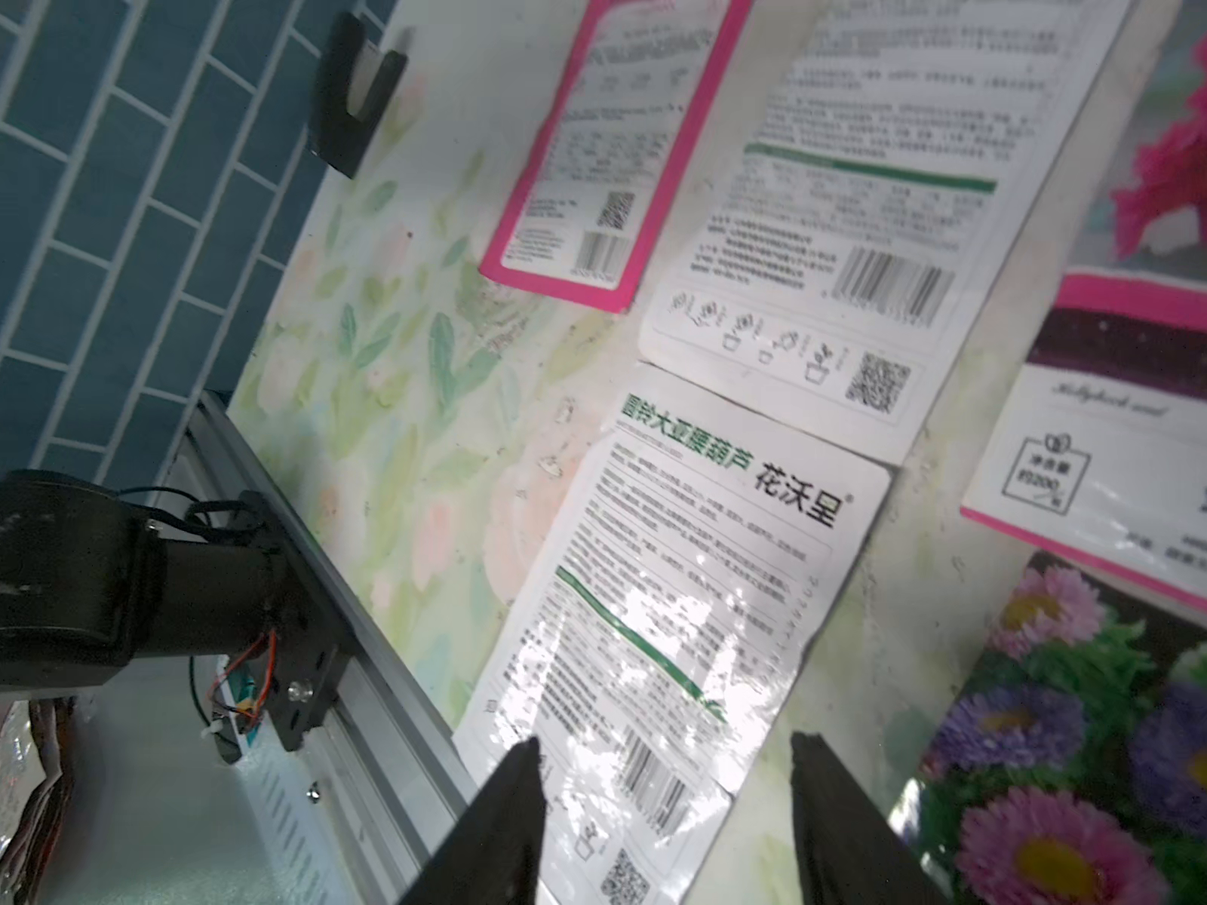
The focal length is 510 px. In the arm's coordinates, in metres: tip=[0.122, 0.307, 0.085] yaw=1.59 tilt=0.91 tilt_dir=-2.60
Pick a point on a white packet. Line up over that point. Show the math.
White packet: at (674, 595)
Where the gripper would land: (788, 710)
Error right in the image ≈ -0.039 m
Error up in the image ≈ 0.033 m
Image right, in the arm's axes = (cos(yaw), sin(yaw)) = (cos(1.59), sin(1.59)) = (-0.019, 1.000)
Image up, in the arm's axes = (-sin(yaw), cos(yaw)) = (-1.000, -0.019)
Move = error right × image right + error up × image up = -0.039 × (-0.019, 1.000) + 0.033 × (-1.000, -0.019) = (-0.032, -0.040) m
Goal = tip + move = (0.122, 0.307) + (-0.032, -0.040) = (0.090, 0.267) m
Distance to move = √((-0.032)² + (-0.040)²) = 0.051 m
Lined up to begin with (within 0.02 m)? 0.051 ≥ 0.02, so no
